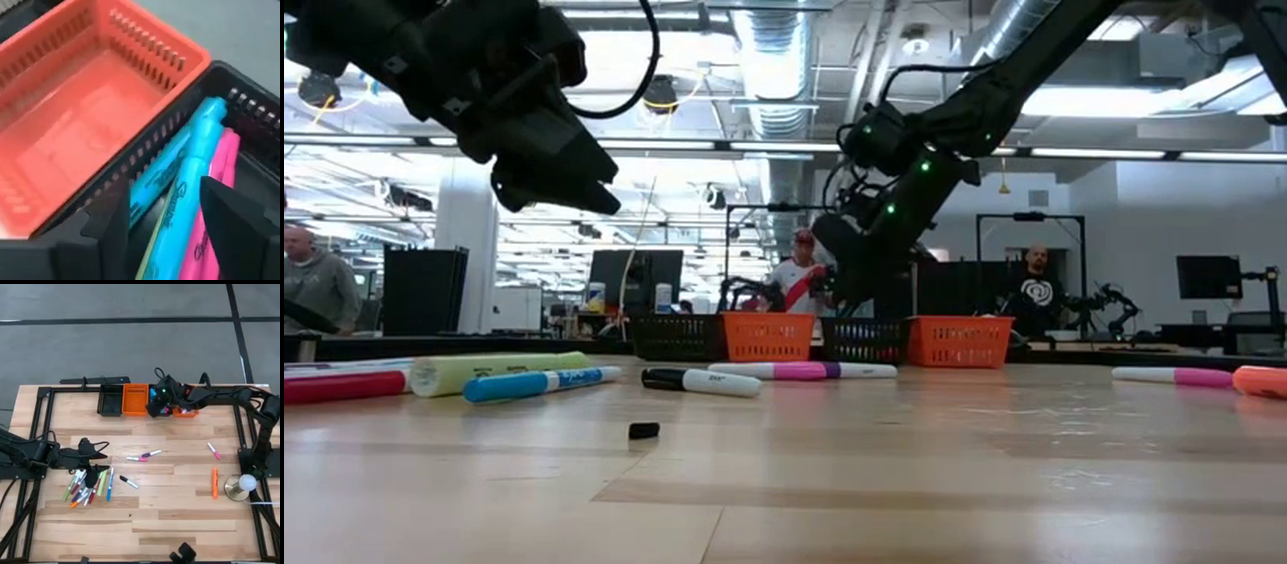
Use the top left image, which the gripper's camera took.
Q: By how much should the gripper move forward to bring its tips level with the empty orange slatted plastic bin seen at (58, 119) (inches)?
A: 4.1 in
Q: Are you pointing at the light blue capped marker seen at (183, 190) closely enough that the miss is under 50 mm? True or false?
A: True
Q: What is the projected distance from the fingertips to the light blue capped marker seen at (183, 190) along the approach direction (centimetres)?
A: 2.5 cm
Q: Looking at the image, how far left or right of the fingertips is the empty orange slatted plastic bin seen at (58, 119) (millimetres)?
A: Left: 78 mm
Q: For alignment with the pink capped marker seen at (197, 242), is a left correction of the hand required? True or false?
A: False
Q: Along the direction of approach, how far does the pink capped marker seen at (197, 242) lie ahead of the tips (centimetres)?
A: 1.5 cm
